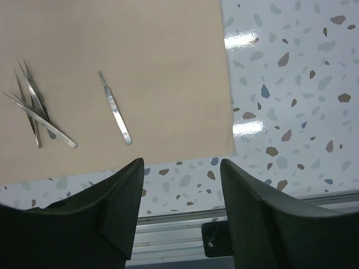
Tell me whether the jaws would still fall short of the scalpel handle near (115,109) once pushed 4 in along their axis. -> yes
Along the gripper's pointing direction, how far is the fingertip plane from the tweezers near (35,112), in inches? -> about 6.9 in
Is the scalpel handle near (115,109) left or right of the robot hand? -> left
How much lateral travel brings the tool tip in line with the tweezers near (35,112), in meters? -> 0.239 m left
